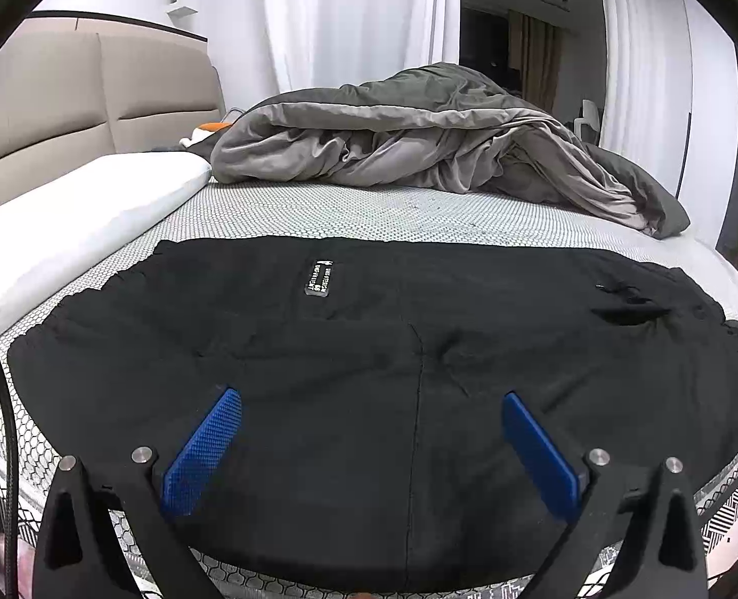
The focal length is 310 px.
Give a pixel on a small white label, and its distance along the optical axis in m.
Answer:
[319,280], 0.333 m

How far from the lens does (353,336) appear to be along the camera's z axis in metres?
0.257

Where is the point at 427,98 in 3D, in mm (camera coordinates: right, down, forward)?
(148, -520, 686)

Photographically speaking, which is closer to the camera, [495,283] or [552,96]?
[495,283]

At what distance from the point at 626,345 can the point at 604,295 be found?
0.341 ft

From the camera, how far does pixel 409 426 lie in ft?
0.607

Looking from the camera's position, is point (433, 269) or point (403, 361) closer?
point (403, 361)

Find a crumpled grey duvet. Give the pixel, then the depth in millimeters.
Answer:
[430,133], 700 millimeters

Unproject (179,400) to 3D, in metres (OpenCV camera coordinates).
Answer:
(-0.132, 0.069, 0.182)

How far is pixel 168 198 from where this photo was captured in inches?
22.43

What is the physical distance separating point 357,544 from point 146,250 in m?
0.527

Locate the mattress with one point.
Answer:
[379,214]

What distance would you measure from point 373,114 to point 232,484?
730mm

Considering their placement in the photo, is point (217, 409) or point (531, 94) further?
point (531, 94)

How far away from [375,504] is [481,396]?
0.109 meters

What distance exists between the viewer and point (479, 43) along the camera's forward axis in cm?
244.0

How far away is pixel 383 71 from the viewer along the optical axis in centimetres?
187.5

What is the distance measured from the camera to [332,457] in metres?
0.164

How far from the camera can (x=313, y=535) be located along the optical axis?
123mm

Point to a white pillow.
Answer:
[75,219]

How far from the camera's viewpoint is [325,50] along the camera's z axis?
1771mm
